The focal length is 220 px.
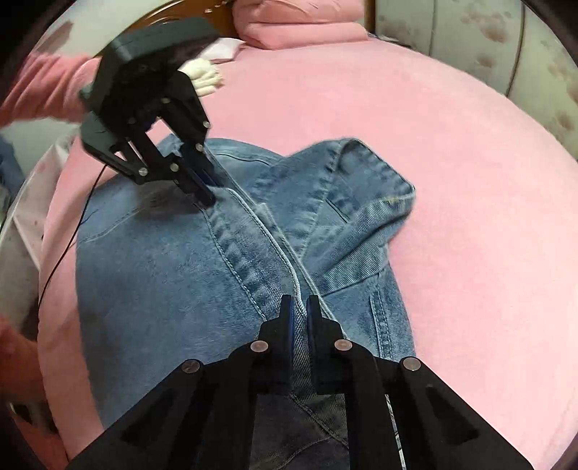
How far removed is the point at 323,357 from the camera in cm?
7.0

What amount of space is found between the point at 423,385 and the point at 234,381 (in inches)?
2.28

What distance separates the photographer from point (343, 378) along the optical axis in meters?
0.060

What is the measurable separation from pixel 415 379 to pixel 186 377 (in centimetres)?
7.1

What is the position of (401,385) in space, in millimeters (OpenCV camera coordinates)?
(35, 45, 54)

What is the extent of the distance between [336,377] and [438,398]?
0.035 meters

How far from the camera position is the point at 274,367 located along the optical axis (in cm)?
6.6

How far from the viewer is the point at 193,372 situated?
56 mm

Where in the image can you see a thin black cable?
(66, 250)

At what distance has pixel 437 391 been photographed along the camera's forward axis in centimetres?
4.6

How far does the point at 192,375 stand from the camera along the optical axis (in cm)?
5.5

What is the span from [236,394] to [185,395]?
0.60 inches

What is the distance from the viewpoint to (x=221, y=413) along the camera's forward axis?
0.043m

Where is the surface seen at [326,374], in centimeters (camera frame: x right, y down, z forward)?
(1.1, 4.3, 6.4)

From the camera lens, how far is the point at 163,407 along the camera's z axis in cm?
4.2
